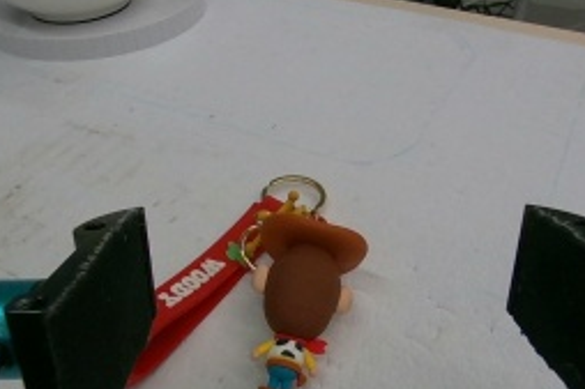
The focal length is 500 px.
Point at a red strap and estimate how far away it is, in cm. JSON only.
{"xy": [199, 286], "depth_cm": 18.9}
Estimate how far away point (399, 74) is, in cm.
31.6
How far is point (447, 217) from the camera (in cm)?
22.2
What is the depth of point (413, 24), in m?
0.37
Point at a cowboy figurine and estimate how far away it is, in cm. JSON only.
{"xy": [318, 249], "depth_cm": 17.9}
